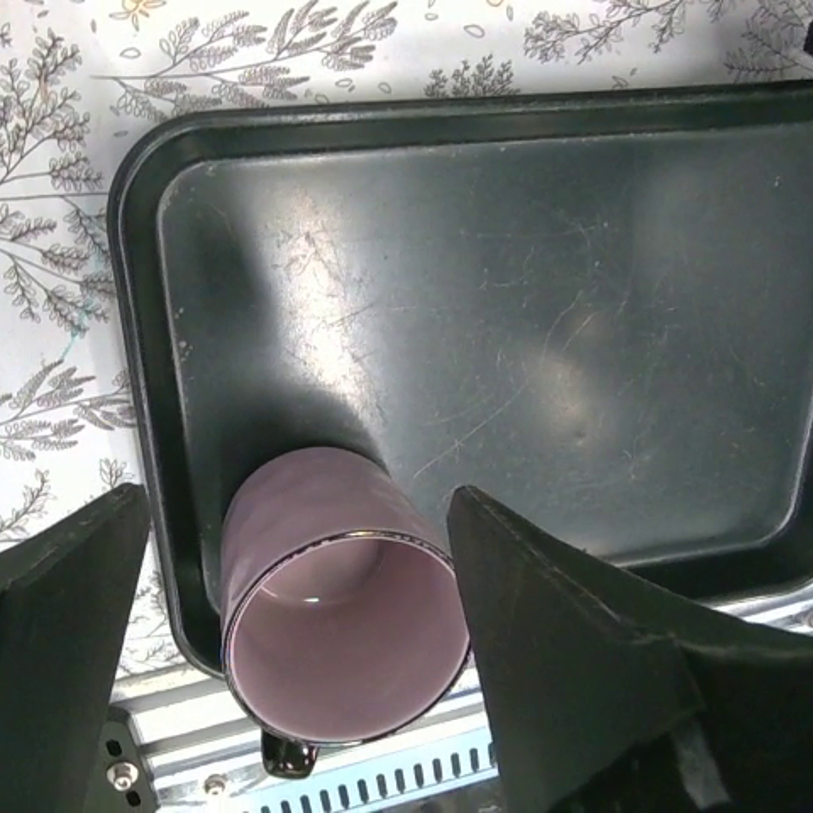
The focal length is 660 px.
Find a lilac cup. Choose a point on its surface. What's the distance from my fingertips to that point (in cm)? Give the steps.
Where the fingertips would meet: pixel (295, 498), depth ≈ 14.9 cm
Lilac cup: pixel (344, 625), depth ≈ 28.9 cm
Ahead = object depth - fingertip depth = 28.9 - 14.9 = 14.0 cm
Right of the fingertips ≈ 1.8 cm
Down from the fingertips ≈ 7.4 cm
Total distance = √(ahead² + right² + down²) = √(14.0² + 1.8² + 7.4²) = 15.9 cm
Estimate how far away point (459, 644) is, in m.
0.23
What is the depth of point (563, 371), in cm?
30.0
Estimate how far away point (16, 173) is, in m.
0.24
